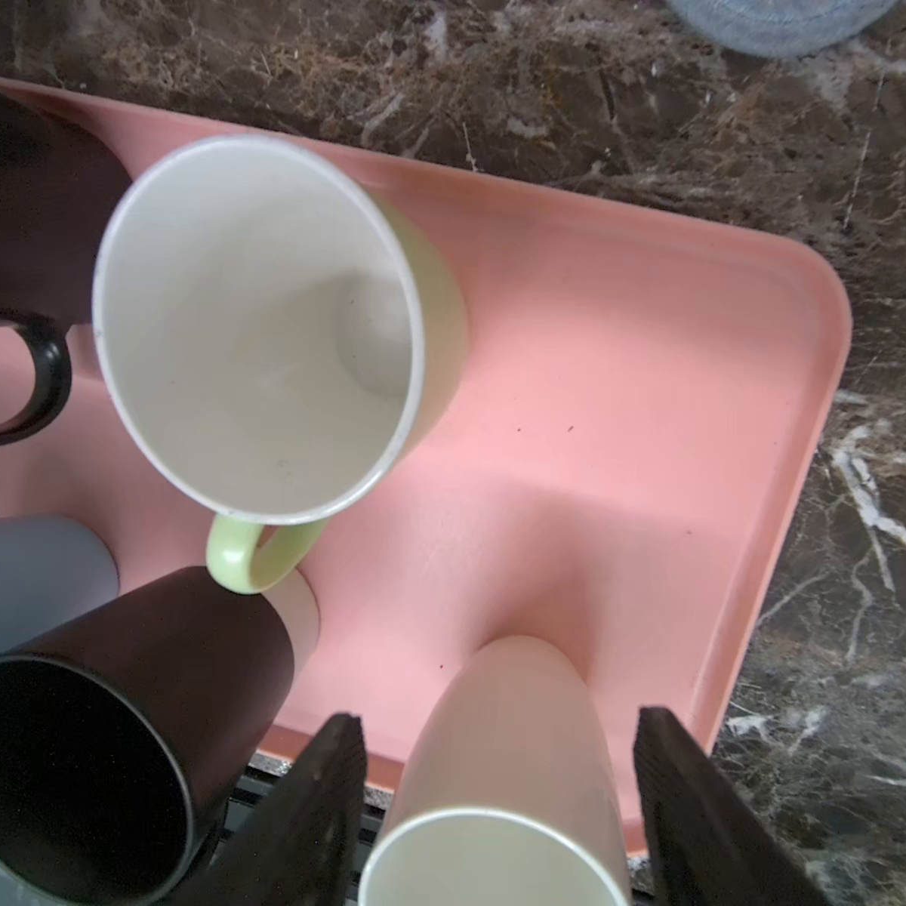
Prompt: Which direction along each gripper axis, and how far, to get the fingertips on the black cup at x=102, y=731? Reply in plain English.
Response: In the gripper's frame, the offset from the fingertips to the black cup at x=102, y=731 is 16.1 cm to the left, 10.1 cm down and 7.6 cm forward.

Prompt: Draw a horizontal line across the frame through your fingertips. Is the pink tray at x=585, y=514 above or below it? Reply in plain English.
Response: In the frame, the pink tray at x=585, y=514 is above the fingertips.

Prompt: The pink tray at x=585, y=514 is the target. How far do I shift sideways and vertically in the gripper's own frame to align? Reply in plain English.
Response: The gripper should go 3.9 cm to the right and 3.6 cm down.

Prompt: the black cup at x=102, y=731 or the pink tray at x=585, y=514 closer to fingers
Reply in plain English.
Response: The nearer one: the pink tray.

